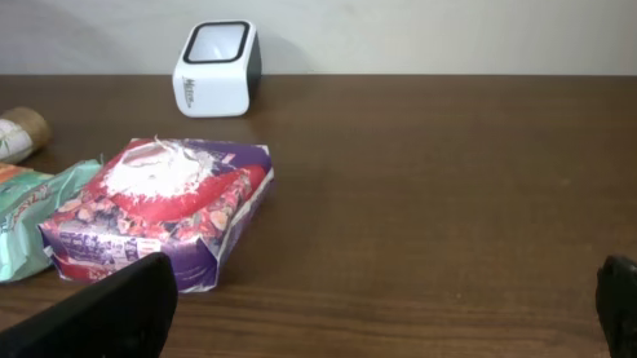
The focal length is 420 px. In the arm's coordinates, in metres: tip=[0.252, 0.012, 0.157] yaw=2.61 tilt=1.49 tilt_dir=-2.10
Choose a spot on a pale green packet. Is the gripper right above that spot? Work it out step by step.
Pale green packet: at (10, 256)
Going straight down, the gripper lands: below the picture
Error right in the picture ≈ -0.257 m
Error up in the picture ≈ 0.134 m
Picture right, in the arm's axes = (cos(yaw), sin(yaw)) = (cos(2.61), sin(2.61)) = (-0.862, 0.507)
Picture up, in the arm's axes = (-sin(yaw), cos(yaw)) = (-0.507, -0.862)
Move = error right * picture right + error up * picture up = -0.257 * (-0.862, 0.507) + 0.134 * (-0.507, -0.862) = (0.154, -0.246) m
Target = tip + move = (0.252, 0.012) + (0.154, -0.246) = (0.406, -0.234) m
Distance to move = sqrt(0.154^2 + (-0.246)^2) = 0.290 m
Lined up (within 0.02 m)? 0.290 >= 0.02, so no
